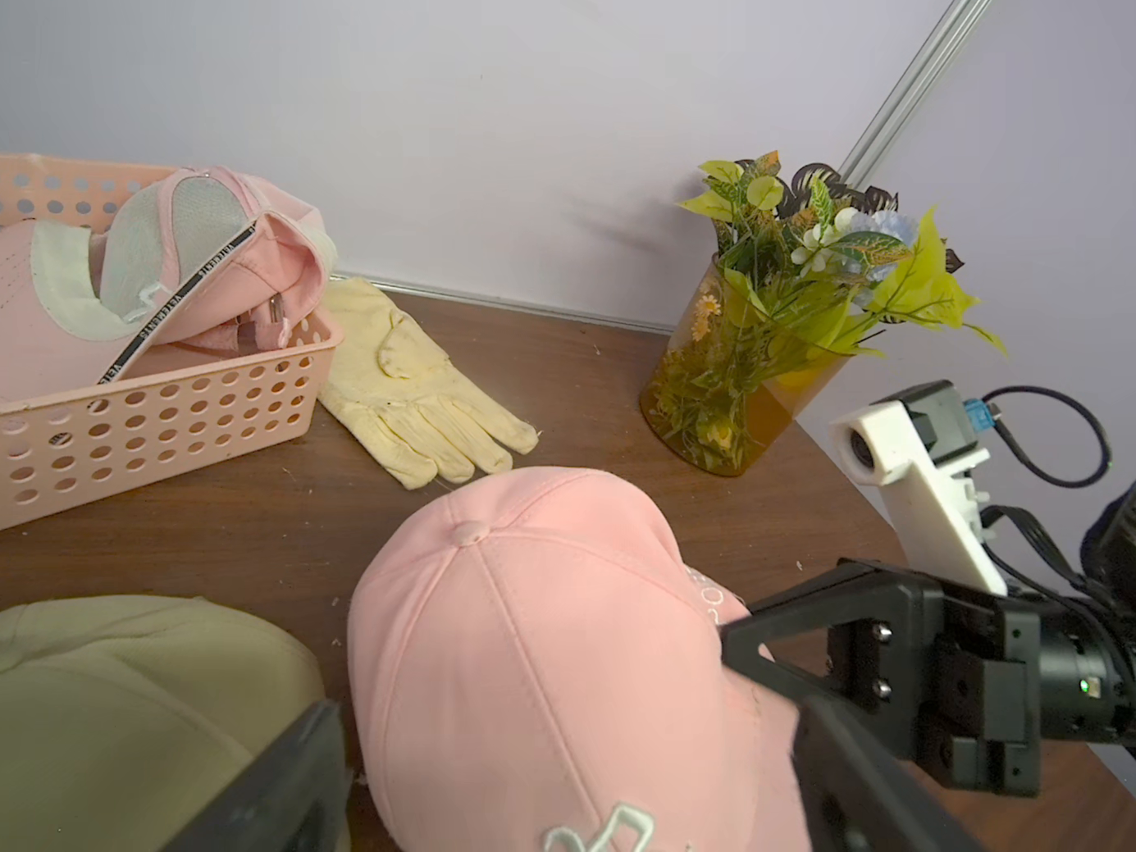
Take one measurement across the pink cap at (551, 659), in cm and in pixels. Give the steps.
Physical size ≈ 13.0 cm
Edges: (349, 659), (720, 659)
Apparent size = 720 - 349 = 371 px
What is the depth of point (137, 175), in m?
0.40
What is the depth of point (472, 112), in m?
0.52
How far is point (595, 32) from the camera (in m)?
0.51
